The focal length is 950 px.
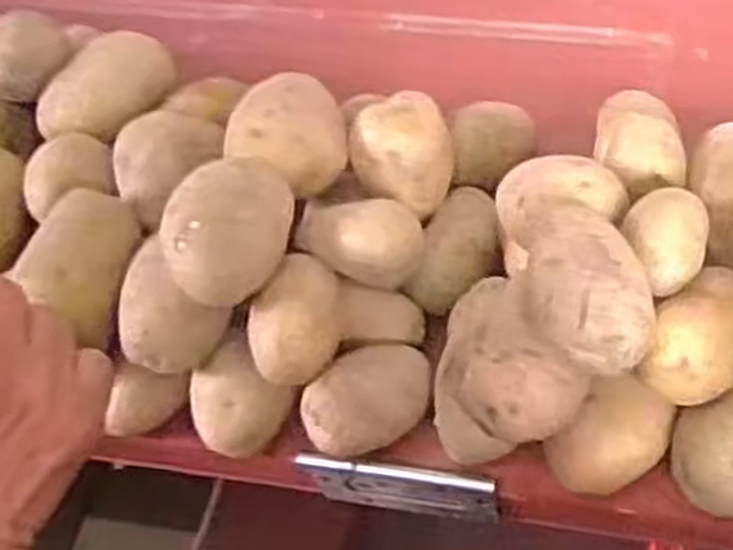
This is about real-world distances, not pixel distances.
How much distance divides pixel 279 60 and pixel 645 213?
1.056 ft

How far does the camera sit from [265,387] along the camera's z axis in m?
0.503

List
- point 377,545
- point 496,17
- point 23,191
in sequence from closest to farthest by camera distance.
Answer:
point 23,191, point 496,17, point 377,545

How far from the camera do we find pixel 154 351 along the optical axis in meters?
0.485

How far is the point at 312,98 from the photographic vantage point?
1.785ft

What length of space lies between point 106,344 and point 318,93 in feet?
0.568

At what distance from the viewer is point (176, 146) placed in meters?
0.561

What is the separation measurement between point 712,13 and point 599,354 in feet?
1.155

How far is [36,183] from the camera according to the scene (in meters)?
0.558

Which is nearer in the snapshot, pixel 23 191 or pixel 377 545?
pixel 23 191

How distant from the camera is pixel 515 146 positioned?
0.566 meters

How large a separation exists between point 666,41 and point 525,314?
11.68 inches

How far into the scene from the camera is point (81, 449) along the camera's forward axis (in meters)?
0.381

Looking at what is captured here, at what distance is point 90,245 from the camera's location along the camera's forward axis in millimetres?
516

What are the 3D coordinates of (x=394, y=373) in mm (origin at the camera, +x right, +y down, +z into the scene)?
(16, 50, 483)

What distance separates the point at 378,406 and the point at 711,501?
17.1 cm

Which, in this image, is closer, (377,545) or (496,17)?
(496,17)

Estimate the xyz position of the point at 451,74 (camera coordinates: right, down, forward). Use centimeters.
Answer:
(5.8, -12.7, 62.5)

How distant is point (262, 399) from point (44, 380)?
0.151m

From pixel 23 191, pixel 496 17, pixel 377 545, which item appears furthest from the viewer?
pixel 377 545

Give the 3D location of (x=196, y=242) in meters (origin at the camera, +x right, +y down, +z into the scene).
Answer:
(-0.073, -0.013, 0.466)

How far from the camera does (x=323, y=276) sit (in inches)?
19.18
